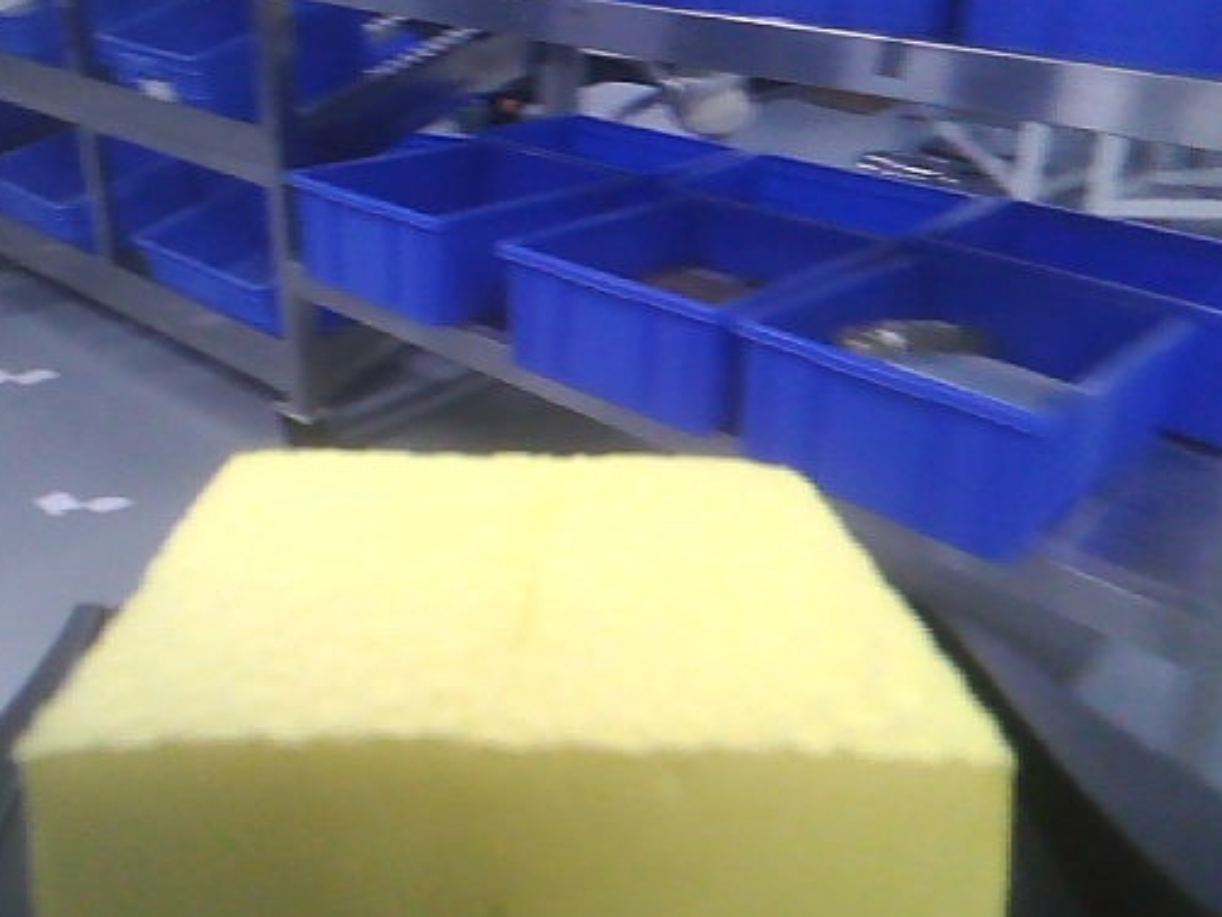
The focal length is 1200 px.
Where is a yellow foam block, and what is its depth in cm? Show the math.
Position in the image: (507, 641)
Edge pixels: (40, 714), (990, 714)
Apparent size = 990 - 40 = 950 px
Physical size: about 6.1 cm
Distance from the camera = focal length * physical size / apparent size = 1200 * 6.1 / 950 = 7.7 cm
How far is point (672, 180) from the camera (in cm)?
194.4
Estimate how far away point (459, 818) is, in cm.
7.2
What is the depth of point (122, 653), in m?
0.083
